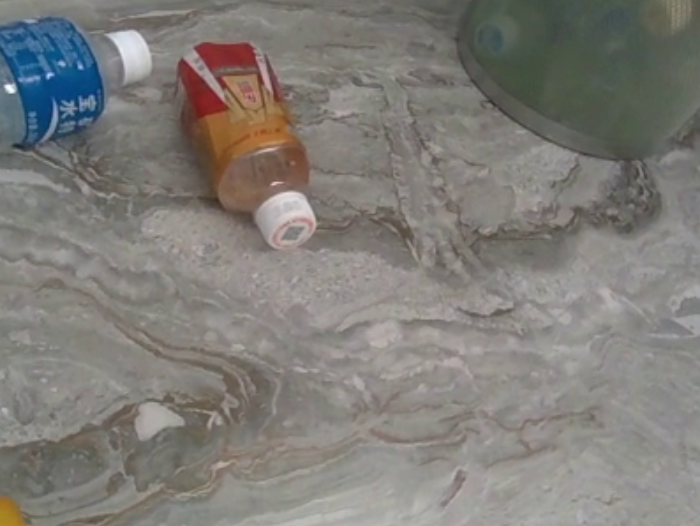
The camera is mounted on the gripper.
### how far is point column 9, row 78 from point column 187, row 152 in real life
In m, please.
0.111 m

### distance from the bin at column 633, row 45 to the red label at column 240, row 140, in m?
0.288 m

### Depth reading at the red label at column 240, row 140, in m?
0.377 m

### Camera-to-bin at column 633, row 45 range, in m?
0.477 m

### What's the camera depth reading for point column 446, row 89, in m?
0.562 m

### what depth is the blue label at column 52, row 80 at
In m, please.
0.366 m

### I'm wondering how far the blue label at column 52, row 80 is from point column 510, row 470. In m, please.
0.315 m

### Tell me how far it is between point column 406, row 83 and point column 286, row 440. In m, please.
0.324 m

